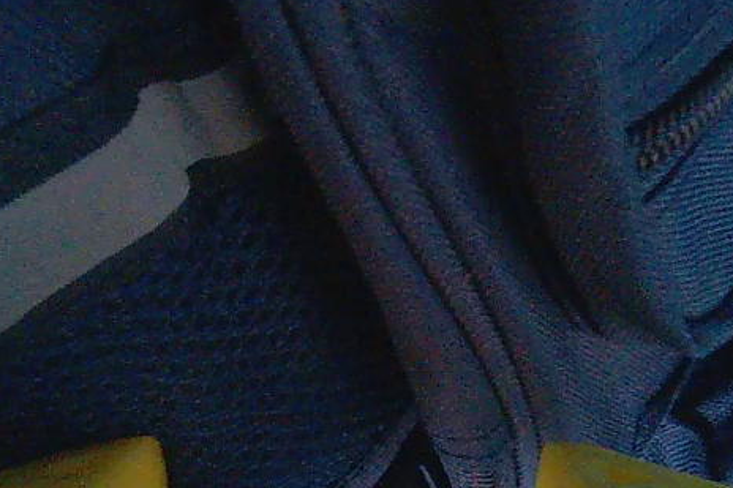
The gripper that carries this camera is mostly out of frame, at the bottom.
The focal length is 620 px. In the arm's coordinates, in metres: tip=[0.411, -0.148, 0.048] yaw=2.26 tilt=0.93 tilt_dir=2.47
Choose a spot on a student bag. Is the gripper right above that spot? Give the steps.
Student bag: pixel (247, 327)
Spot straight below the gripper: (316, 457)
Offset right in the image ≈ -0.007 m
Offset up in the image ≈ 0.023 m
Image right, in the arm's axes = (cos(yaw), sin(yaw)) = (cos(2.26), sin(2.26)) = (-0.636, 0.772)
Image up, in the arm's axes = (-sin(yaw), cos(yaw)) = (-0.772, -0.636)
Move = offset right × image right + offset up × image up = -0.007 × (-0.636, 0.772) + 0.023 × (-0.772, -0.636) = (-0.013, -0.020) m
Target = tip + move = (0.411, -0.148) + (-0.013, -0.020) = (0.398, -0.168) m
Length of the move = √((-0.013)² + (-0.020)²) = 0.024 m
Lined up (within 0.02 m)? 0.024 ≥ 0.02, so no
